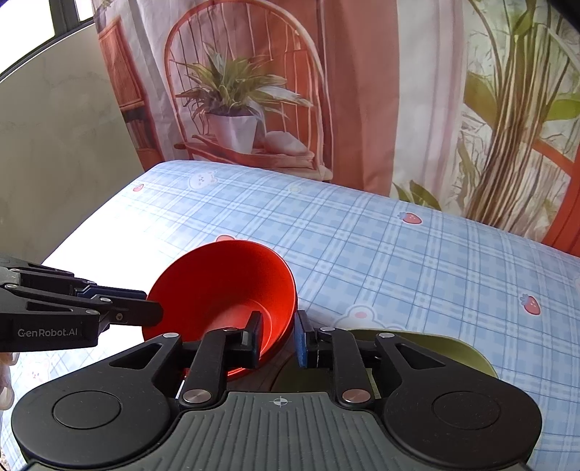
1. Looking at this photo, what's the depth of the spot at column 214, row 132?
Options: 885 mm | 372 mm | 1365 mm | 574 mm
574 mm
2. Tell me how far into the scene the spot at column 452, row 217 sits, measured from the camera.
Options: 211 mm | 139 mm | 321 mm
321 mm
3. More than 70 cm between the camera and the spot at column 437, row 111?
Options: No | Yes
No
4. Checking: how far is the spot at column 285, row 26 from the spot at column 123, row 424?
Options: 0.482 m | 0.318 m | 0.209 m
0.482 m
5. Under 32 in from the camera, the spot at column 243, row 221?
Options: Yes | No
Yes
